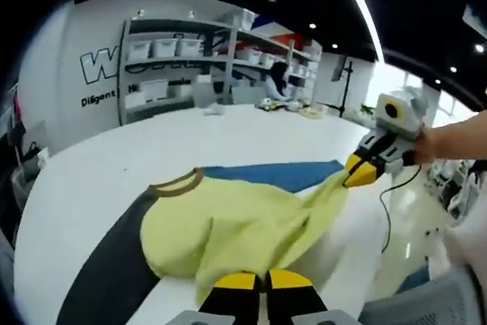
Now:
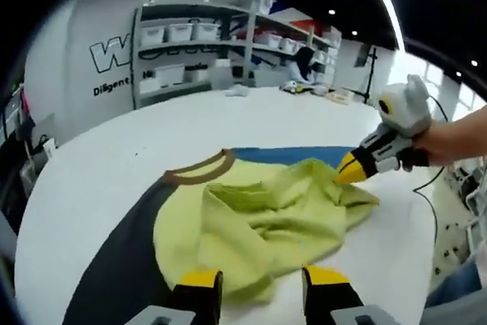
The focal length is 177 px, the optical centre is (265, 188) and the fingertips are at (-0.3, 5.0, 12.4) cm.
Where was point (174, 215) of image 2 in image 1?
[156, 224]
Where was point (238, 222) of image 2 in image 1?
[208, 230]
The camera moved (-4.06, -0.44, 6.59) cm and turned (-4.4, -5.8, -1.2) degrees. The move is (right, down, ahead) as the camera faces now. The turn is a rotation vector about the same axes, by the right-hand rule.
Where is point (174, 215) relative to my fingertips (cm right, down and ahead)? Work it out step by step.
Same point in image 1: (156, 224)
Lens distortion: too large to triangulate
Estimated depth ≈ 20.5 cm
Right of the camera ≈ -11.8 cm
Down from the camera ≈ 3.5 cm
Offset = (right, down, depth) − fingertips = (-11.8, 3.5, 20.5) − (-0.3, 5.0, 12.4) = (-11.5, -1.5, 8.1) cm
Between the fingers? no
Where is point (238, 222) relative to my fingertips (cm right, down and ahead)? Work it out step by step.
Same point in image 1: (208, 230)
Lens distortion: too large to triangulate
Estimated depth ≈ 16.6 cm
Right of the camera = (x − centre x) × depth ÷ focal length = (238 − 265) × 16.6 ÷ 177 = -2.5 cm
Down from the camera = (y − centre y) × depth ÷ focal length = (222 − 188) × 16.6 ÷ 177 = 3.2 cm
Offset = (right, down, depth) − fingertips = (-2.5, 3.2, 16.6) − (-0.3, 5.0, 12.4) = (-2.2, -1.8, 4.2) cm
Between the fingers? no
